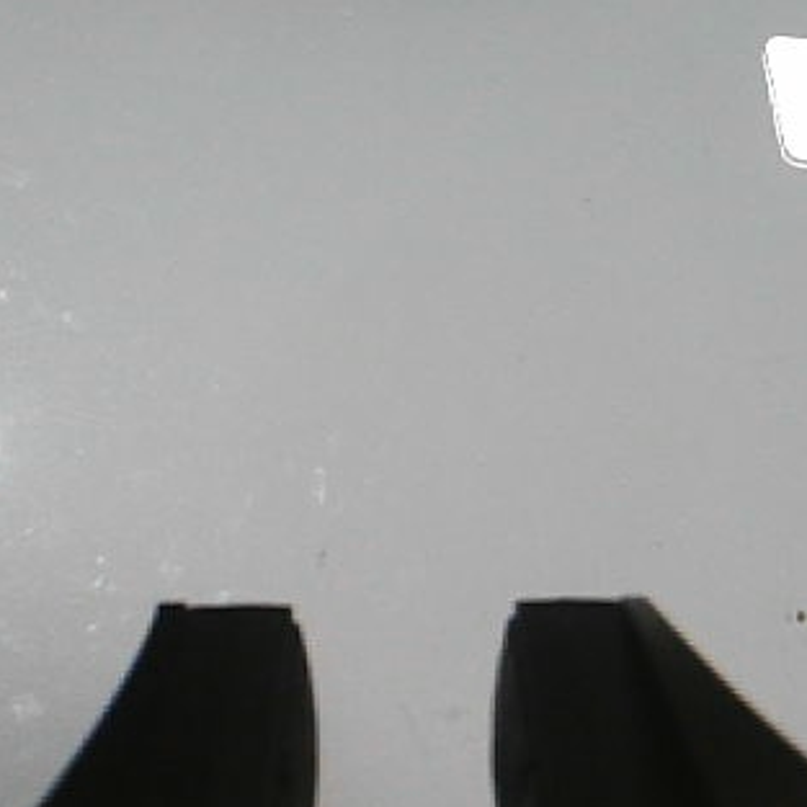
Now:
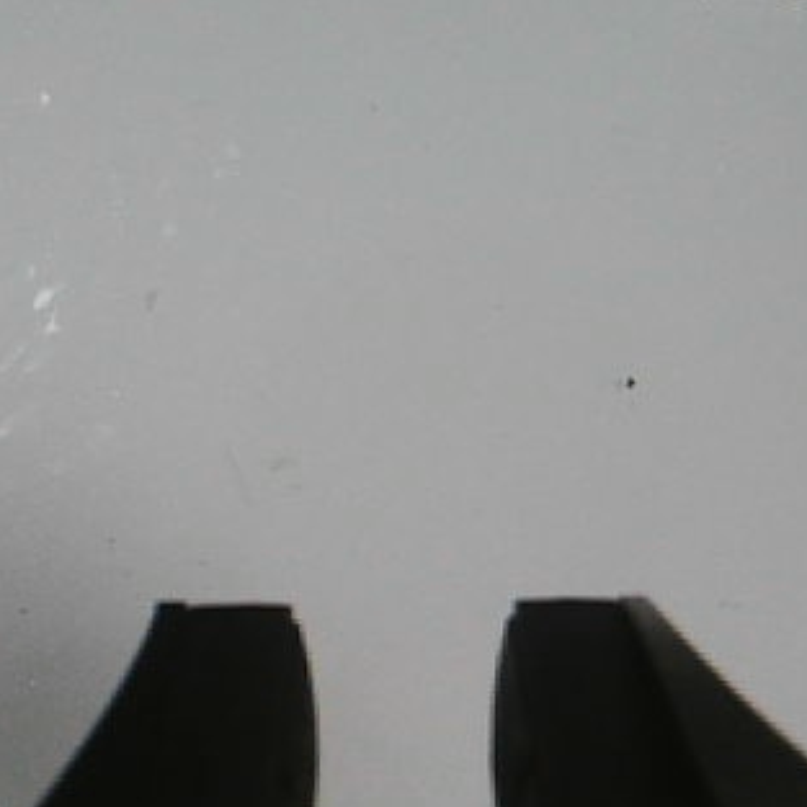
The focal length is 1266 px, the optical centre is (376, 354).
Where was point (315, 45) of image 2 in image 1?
[462, 279]
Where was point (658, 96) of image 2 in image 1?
[801, 291]
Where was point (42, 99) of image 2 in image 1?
[217, 358]
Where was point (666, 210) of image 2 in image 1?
out of view
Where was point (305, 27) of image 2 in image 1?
[451, 263]
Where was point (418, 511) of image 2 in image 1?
hidden
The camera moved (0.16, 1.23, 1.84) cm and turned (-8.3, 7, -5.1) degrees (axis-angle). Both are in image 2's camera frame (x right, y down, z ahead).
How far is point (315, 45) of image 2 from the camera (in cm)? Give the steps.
In image 1: (462, 279)
Lens distortion: small
Without the rotation = (462, 279) rotated by (8.3, -7, 5.1) degrees = (322, 93)
Disparity in y = 93 − 45 = 48 px
Pixels from centre = 93 − 354 = -261 px
Depth = (focal length × move down − pixels from centre × move ahead) / disparity = (1266 × 1.23 − (-261) × 1.84) / 48 = (1557.18 − (-480.24)) / 48 = 2037.42 / 48 = 42.4 cm
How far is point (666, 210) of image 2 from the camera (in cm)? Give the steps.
In image 1: out of view, so can't triangulate
Depth by eye ≈ 43.4 cm
